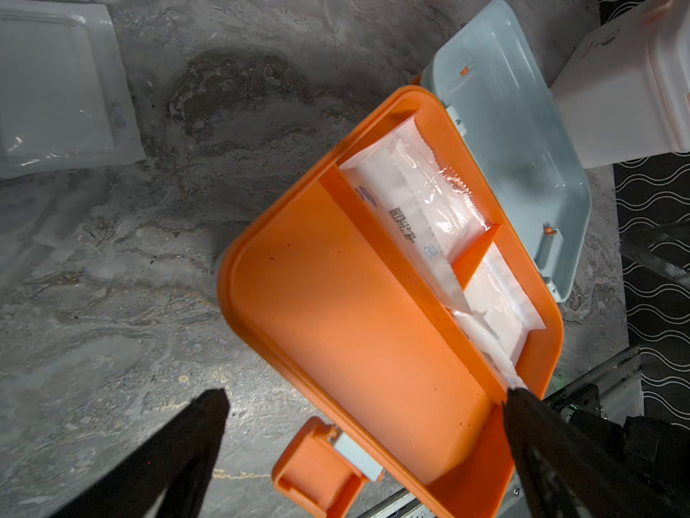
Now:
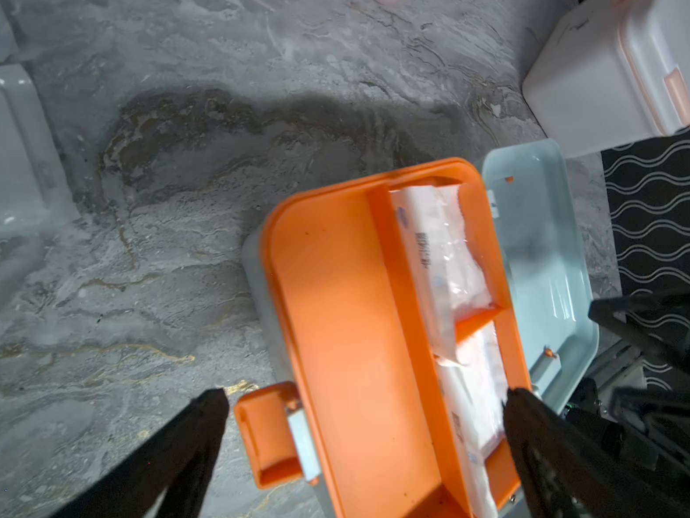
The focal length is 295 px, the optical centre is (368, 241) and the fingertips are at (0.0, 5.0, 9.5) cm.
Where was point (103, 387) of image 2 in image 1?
[151, 327]
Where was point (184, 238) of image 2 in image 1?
[236, 193]
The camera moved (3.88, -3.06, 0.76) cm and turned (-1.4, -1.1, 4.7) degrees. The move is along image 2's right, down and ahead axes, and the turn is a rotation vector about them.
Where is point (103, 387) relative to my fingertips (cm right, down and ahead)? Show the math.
In image 1: (151, 327)
Lens distortion: small
Corrected for the turn = (151, 327) rotated by (1.4, 1.1, -4.7) degrees = (168, 335)
Shift in x = 168 - 103 = 65 px
Pixels from centre = 168 - 368 = -200 px
Depth = (focal length * move right - pixels from centre * move ahead) / shift = (295 * 3.88 - (-200) * 0.76) / 65 = (1144.6 - (-152)) / 65 = 1296.6 / 65 = 19.9 cm
Right of the camera: about -17.9 cm
Down from the camera: about 9.2 cm
Offset = (right, down, depth) - fingertips = (-17.9, 9.2, 19.9) - (0.0, 5.0, 9.5) = (-17.9, 4.2, 10.4) cm
If I closed now, would that point be between the fingertips? no
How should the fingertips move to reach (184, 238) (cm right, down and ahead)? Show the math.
In image 1: (236, 193)
Lens distortion: small
Corrected for the turn = (236, 193) rotated by (1.4, 1.1, -4.7) degrees = (238, 197)
Shift in x = 238 - 184 = 54 px
Pixels from centre = 238 - 368 = -130 px
Depth = (focal length * move right - pixels from centre * move ahead) / shift = (295 * 3.88 - (-130) * 0.76) / 54 = (1144.6 - (-98.8)) / 54 = 1243.4 / 54 = 23.0 cm
Right of the camera = (x - centre x) * depth / focal length = (184 - 368) * 23.0 / 295 = -14.3 cm
Down from the camera = (y - centre y) * depth / focal length = (238 - 241) * 23.0 / 295 = -0.2 cm
Offset = (right, down, depth) - fingertips = (-14.3, -0.2, 23.0) - (0.0, 5.0, 9.5) = (-14.3, -5.2, 13.5) cm
If I closed now, would that point be between the fingertips? no
